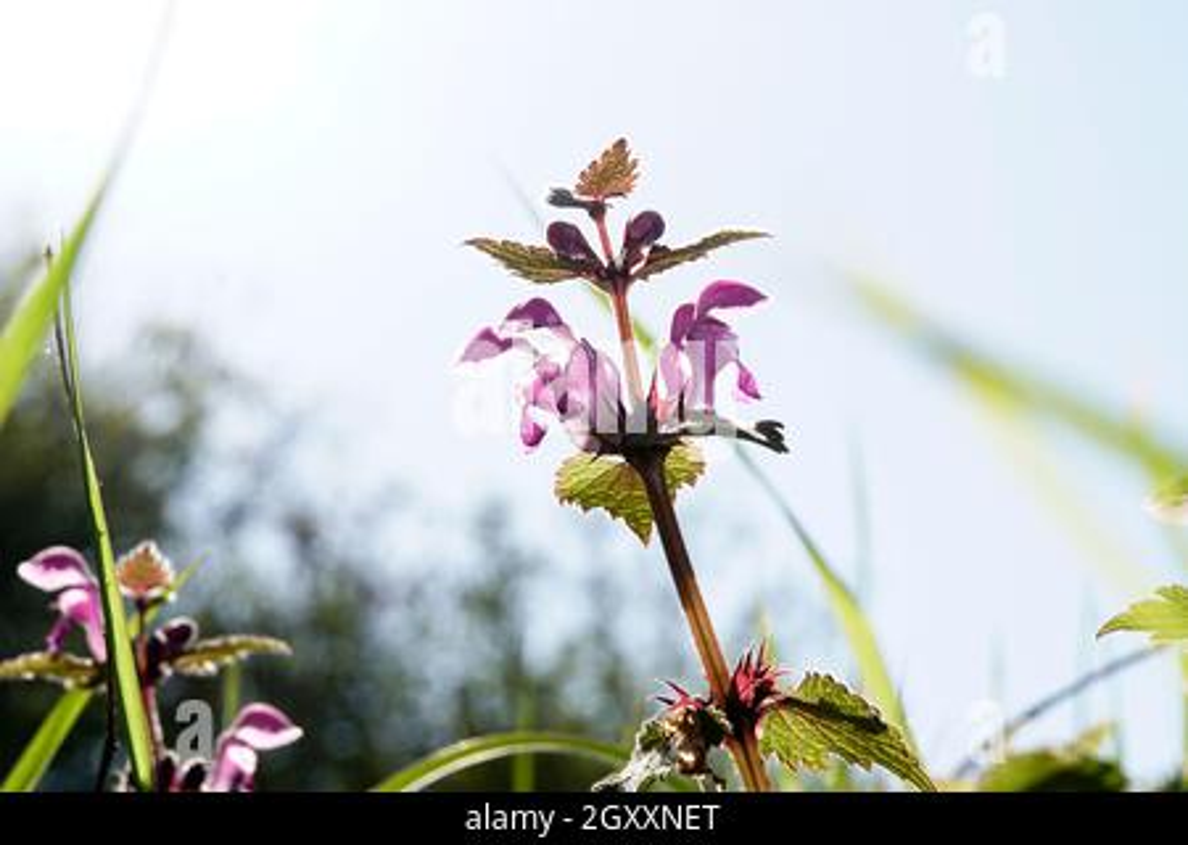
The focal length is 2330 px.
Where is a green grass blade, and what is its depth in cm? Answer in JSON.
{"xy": [106, 574], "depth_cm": 38.0}
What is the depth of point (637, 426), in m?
0.337
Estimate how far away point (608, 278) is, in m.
0.357
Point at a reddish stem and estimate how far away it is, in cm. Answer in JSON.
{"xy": [698, 616], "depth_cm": 31.9}
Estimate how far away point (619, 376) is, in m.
0.347
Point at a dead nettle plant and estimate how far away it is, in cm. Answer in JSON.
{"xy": [663, 463], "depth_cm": 34.4}
